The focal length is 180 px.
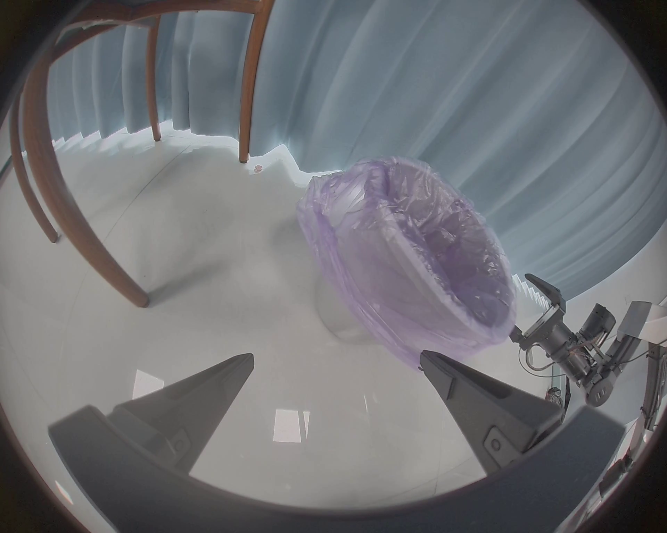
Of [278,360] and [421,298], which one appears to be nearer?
[421,298]

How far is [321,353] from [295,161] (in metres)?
0.54

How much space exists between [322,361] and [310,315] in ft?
0.27

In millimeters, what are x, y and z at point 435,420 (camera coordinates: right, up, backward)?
(224, -335, -281)

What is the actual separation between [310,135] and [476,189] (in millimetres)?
553

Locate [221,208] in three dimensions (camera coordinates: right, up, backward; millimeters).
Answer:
(-244, 129, -347)

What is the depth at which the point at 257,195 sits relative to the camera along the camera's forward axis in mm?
399

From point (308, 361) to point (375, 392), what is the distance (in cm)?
13.7

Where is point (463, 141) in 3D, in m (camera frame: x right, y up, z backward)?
(0.339, 0.327, -0.342)

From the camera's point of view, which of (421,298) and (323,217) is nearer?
(421,298)

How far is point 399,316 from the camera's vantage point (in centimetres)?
13.1

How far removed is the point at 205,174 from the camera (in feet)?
1.22

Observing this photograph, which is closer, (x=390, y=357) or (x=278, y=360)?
(x=278, y=360)

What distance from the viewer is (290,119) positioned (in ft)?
1.40

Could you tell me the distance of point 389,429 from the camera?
0.25 m

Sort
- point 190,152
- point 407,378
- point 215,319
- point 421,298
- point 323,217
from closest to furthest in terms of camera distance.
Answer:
point 421,298 < point 323,217 < point 215,319 < point 407,378 < point 190,152

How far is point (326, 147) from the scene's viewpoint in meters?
0.42

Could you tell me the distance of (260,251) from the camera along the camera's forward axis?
0.34 meters

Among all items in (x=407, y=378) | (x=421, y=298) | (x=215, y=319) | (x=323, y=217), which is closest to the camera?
(x=421, y=298)

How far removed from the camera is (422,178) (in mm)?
215

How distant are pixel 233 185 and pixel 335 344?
1.406 feet

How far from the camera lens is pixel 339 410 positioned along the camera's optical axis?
24.4 cm

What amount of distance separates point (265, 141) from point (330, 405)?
0.62 meters
